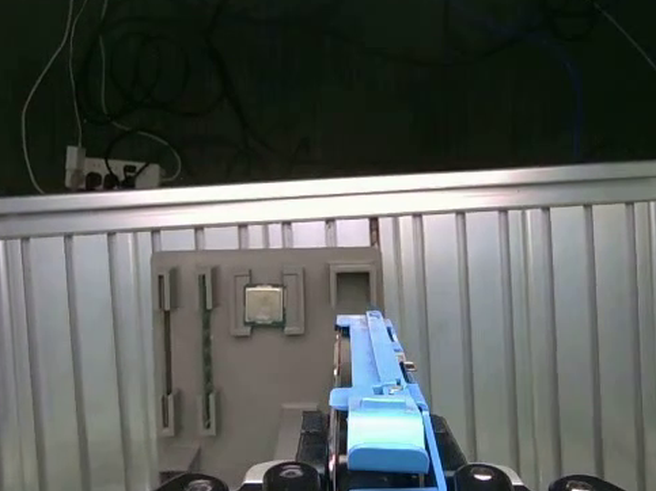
### is the table @ column 588, row 303 closer than 65 cm to the camera
Return a boolean.
True

### is the spot at column 56, row 101 closer than 260 cm to the camera
Return a boolean.
True

### is the disk @ column 371, row 362 closer than 7 cm to the camera
Return a boolean.
False

